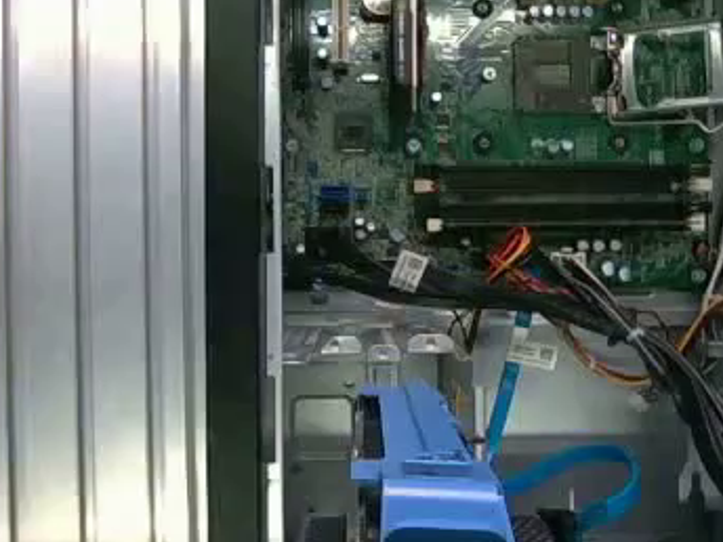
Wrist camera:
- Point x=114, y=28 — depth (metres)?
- It's about 0.475 metres away.
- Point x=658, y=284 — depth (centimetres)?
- About 46.7 centimetres from the camera.
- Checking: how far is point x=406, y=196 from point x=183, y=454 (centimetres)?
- Around 19.4 centimetres, point to point.
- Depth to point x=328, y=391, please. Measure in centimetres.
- Around 47.8 centimetres.
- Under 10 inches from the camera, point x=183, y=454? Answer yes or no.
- No
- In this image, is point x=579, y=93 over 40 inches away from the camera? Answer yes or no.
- No
